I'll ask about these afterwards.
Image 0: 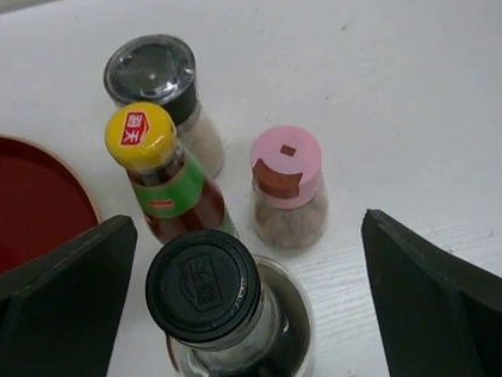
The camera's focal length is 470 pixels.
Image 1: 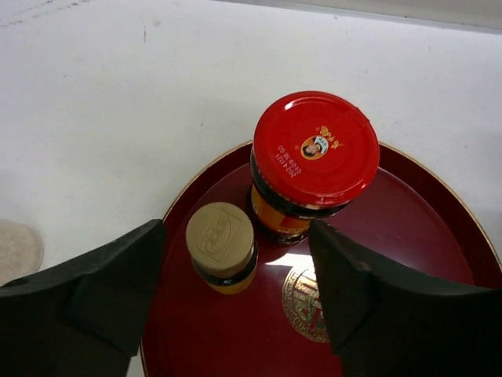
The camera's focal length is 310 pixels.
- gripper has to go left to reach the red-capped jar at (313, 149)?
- No
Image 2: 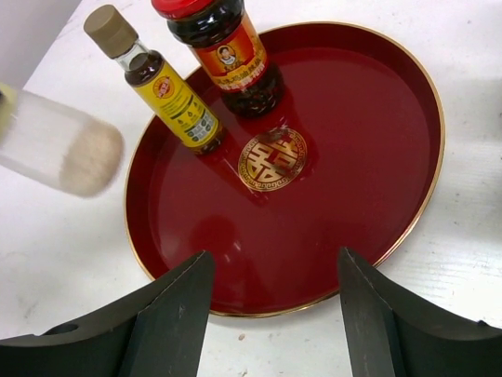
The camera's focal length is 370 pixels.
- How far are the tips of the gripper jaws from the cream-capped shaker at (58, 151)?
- ~18.4cm
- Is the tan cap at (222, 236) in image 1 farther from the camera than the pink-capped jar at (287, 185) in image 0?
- No
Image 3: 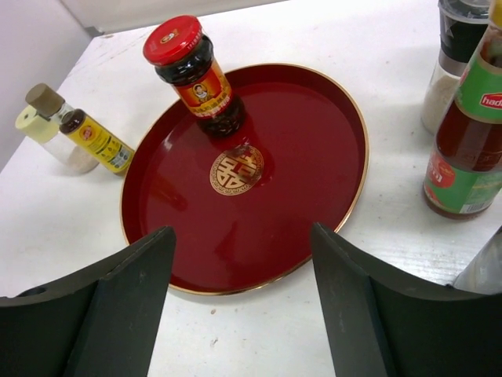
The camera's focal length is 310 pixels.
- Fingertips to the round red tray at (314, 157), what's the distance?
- ~21.3cm
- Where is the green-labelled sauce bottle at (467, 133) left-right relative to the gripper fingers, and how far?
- Right by 13.2cm
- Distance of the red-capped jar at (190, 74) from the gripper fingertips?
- ~22.4cm
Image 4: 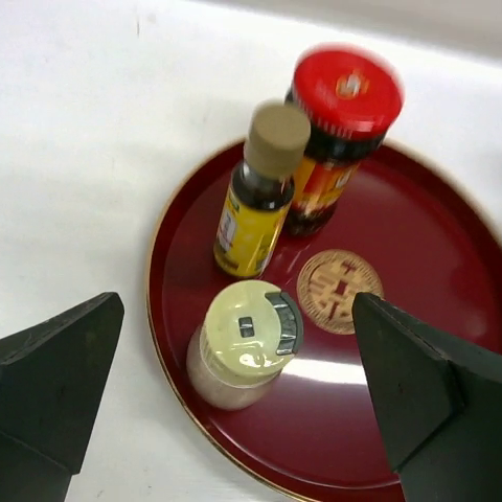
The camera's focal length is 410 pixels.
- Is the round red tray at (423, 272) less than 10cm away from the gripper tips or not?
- No
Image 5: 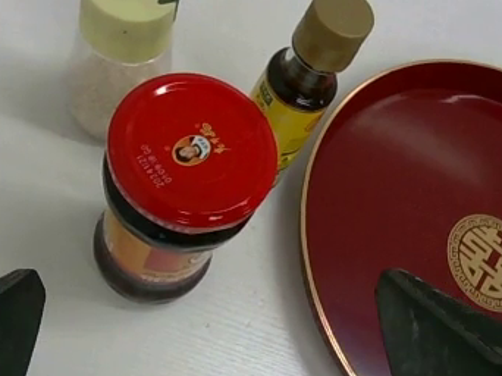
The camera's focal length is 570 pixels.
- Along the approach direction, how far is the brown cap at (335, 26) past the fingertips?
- ~12.9cm
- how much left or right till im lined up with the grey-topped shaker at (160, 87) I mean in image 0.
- Left by 6.1cm
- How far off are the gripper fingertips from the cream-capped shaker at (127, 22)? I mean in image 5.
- ~16.4cm
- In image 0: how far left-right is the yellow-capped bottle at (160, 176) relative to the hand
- Left by 4.5cm
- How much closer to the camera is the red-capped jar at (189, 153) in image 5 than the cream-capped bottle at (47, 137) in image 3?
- 20.4cm
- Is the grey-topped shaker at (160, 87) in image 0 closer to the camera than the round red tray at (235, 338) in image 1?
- No
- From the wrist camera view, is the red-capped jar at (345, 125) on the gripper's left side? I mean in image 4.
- No
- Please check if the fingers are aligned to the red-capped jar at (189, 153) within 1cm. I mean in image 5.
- No
